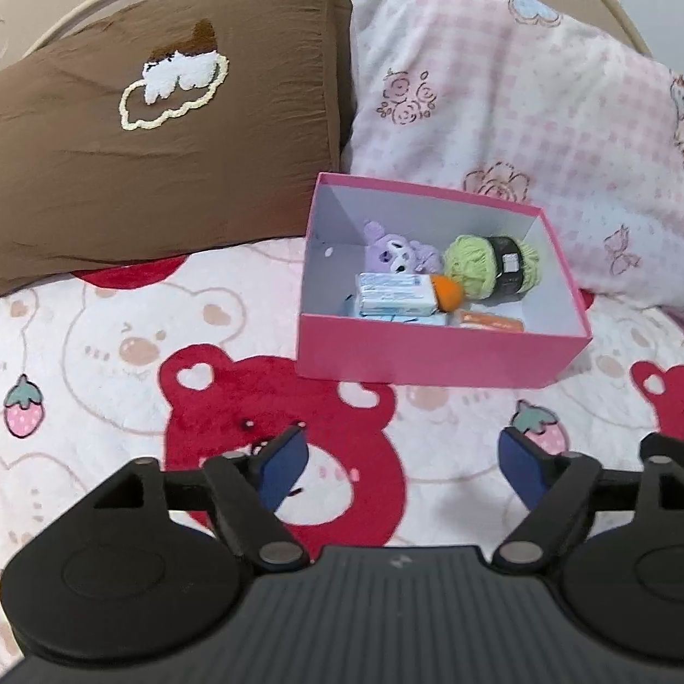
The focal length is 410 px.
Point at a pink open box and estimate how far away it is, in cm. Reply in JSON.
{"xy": [426, 354], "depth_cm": 38.2}
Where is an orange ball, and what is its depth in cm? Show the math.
Location: (447, 292)
Edge pixels: (444, 276), (454, 311)
Apparent size = √((454 − 444)² + (311 − 276)²) = 36 px
Actual size ≈ 4.2 cm
Depth = focal length × actual size ÷ apparent size = 410 × 4.2 ÷ 36 = 47.8 cm
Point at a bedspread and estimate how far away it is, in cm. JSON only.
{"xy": [119, 357], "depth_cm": 36.9}
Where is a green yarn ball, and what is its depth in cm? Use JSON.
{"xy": [490, 266], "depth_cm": 46.7}
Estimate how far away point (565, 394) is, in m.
0.464
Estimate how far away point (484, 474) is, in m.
0.388
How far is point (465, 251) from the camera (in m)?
0.469
